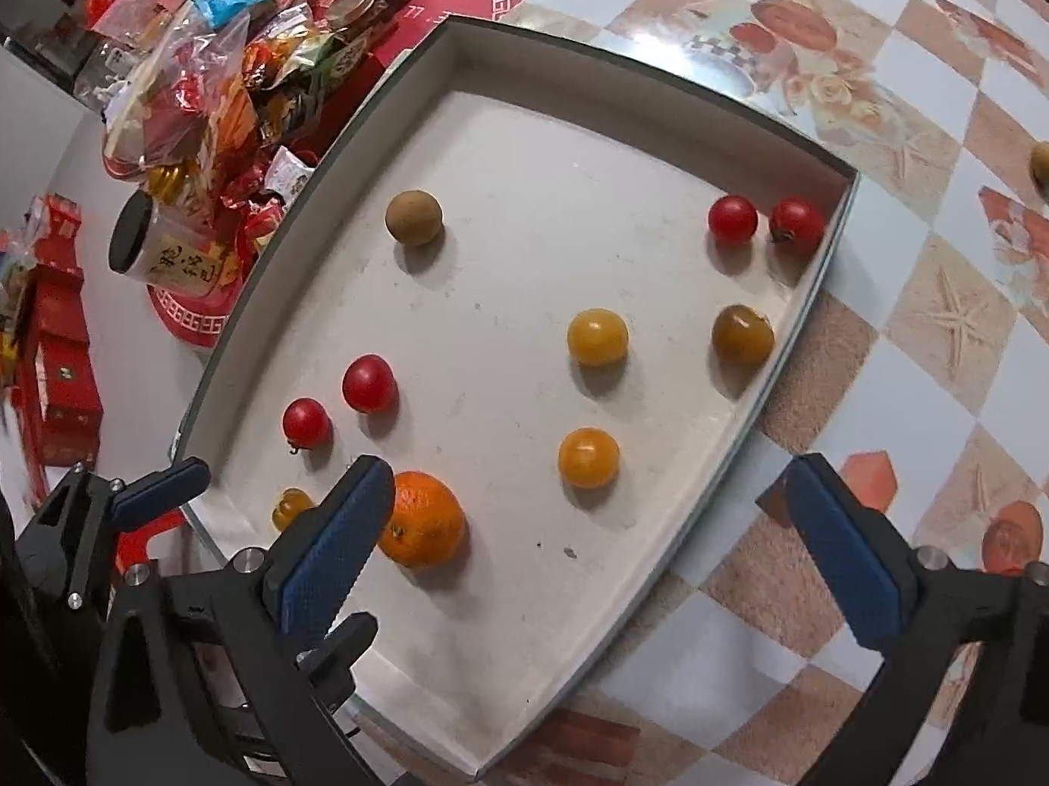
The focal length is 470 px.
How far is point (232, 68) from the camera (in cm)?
37.7
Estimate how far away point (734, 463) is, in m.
0.167
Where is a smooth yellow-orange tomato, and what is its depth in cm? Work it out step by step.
Pixel: (589, 454)
Edges: (558, 458), (619, 458)
Apparent size = 619 − 558 = 61 px
Actual size ≈ 2.1 cm
Distance = focal length × actual size ÷ apparent size = 470 × 2.1 ÷ 61 = 16.2 cm
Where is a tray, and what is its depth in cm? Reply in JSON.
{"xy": [576, 167], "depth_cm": 19.9}
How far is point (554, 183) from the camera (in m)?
0.198
